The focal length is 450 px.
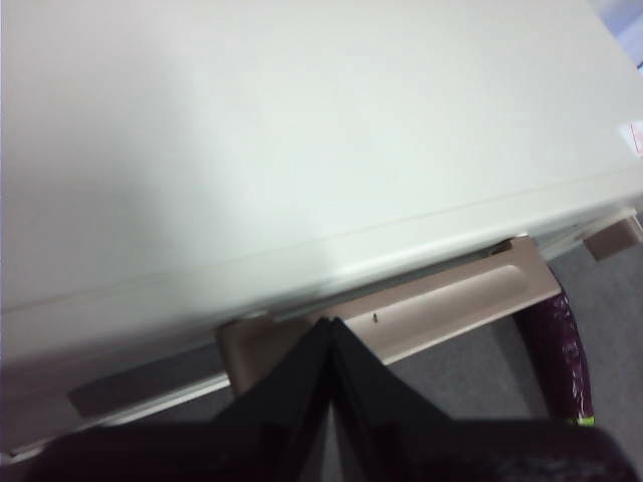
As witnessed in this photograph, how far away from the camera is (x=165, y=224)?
11.8 centimetres

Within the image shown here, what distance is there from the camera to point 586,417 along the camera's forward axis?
36.1 cm

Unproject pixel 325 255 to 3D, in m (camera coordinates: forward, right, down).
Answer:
(0.131, -0.001, 0.004)

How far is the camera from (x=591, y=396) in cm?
40.6

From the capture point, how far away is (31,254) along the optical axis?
0.341ft

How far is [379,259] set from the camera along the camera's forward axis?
13.7 cm

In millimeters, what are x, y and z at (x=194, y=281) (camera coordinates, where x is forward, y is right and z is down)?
(114, -34, 10)

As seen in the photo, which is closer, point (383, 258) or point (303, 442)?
point (303, 442)

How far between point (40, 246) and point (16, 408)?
5.5cm

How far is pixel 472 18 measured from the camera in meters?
0.213

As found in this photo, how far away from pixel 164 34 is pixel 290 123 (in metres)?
0.047

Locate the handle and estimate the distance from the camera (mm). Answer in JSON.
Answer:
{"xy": [442, 302], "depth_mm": 155}

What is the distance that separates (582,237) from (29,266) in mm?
277

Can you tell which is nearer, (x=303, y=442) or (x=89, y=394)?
(x=303, y=442)

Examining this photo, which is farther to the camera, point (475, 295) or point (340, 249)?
point (475, 295)

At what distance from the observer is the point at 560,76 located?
0.219 metres

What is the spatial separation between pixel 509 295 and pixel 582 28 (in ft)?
0.576

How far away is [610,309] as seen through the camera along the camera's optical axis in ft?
1.525
